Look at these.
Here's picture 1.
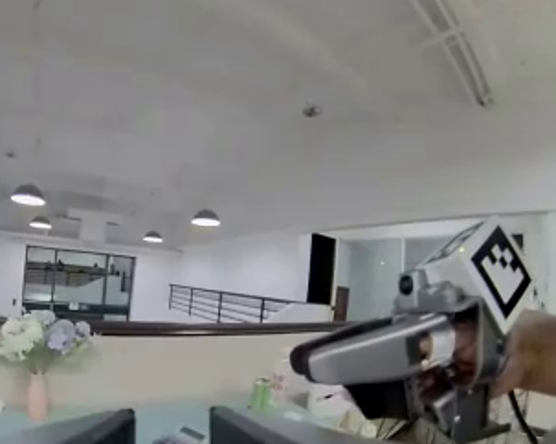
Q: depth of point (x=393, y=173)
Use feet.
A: about 12.5 feet
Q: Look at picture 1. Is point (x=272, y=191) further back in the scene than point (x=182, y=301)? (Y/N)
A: N
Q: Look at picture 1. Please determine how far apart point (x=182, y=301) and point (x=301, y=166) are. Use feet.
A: about 14.4 feet
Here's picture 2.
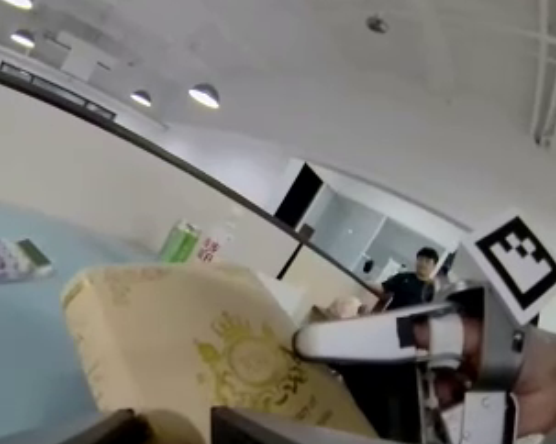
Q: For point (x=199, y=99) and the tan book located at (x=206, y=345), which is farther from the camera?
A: point (x=199, y=99)
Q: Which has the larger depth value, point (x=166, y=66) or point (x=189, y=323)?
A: point (x=166, y=66)
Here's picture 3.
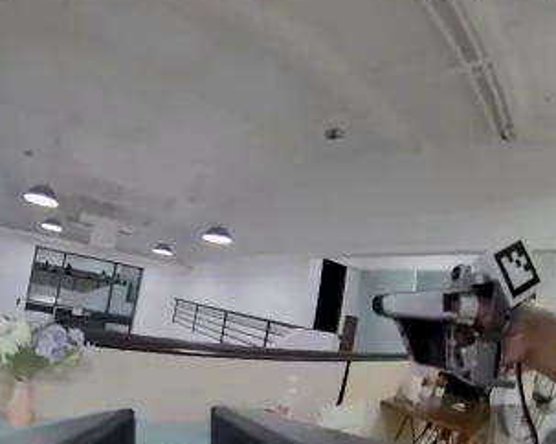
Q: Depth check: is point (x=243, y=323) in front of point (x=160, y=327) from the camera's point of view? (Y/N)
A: Y
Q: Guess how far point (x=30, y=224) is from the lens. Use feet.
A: about 15.8 feet
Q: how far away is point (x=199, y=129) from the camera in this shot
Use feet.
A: about 11.7 feet
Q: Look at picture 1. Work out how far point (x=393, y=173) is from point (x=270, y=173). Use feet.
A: about 6.6 feet
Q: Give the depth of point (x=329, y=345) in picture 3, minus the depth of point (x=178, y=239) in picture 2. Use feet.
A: 10.9 feet
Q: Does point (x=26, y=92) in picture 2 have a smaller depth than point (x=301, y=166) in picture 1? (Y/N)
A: Y
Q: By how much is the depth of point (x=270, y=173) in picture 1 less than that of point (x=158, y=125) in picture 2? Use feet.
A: 4.6 feet
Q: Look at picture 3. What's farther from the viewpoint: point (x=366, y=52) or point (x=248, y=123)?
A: point (x=248, y=123)
